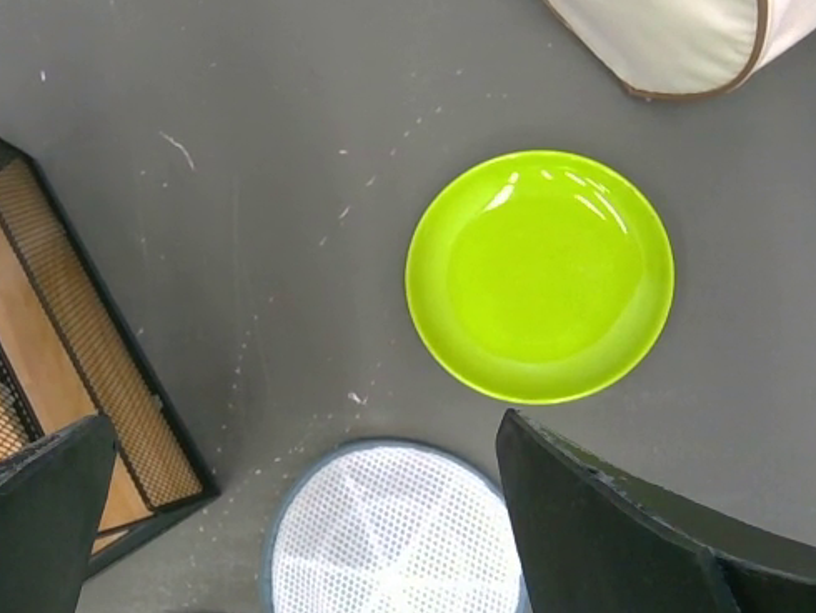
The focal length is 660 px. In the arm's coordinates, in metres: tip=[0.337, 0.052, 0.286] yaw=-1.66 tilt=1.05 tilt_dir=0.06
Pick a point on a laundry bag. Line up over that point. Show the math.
Laundry bag: at (685, 12)
Where the gripper would land: (418, 435)
Offset right in the image ≈ 0.143 m
Offset up in the image ≈ 0.201 m
Image right, in the arm's axes = (cos(yaw), sin(yaw)) = (cos(-1.66), sin(-1.66)) = (-0.089, -0.996)
Image up, in the arm's axes = (-sin(yaw), cos(yaw)) = (0.996, -0.089)
Move = offset right * image right + offset up * image up = 0.143 * (-0.089, -0.996) + 0.201 * (0.996, -0.089) = (0.187, -0.160) m
Target = tip + move = (0.337, 0.052) + (0.187, -0.160) = (0.524, -0.108) m
Distance to move = sqrt(0.187^2 + (-0.160)^2) = 0.246 m
Already lined up (within 0.02 m)? 0.246 >= 0.02, so no
